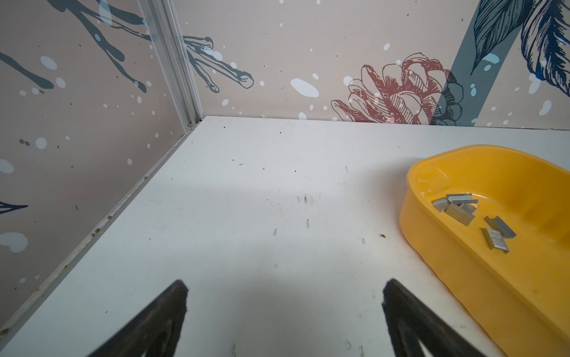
[request] How long would a straight line from point <236, 305> to the yellow tray located at <432, 253> be, in metres? Tell me briefly.
[reply] Best guess: 0.182 m.
[request] camera to the yellow tray located at <432, 253> distance pls
(Unit: metres) Tell me briefly.
[reply] It's about 0.181 m away.
[request] Is point <236, 305> set back farther from the camera than point <65, 83>? Return a boolean.
[reply] False
[request] Relative to the camera, is point <207, 336> farther off than point <66, 123>? Return a boolean.
[reply] False
[request] depth of point <193, 62>
(Unit: metres) Tell me briefly.
[reply] Roughly 0.432 m from the viewpoint.
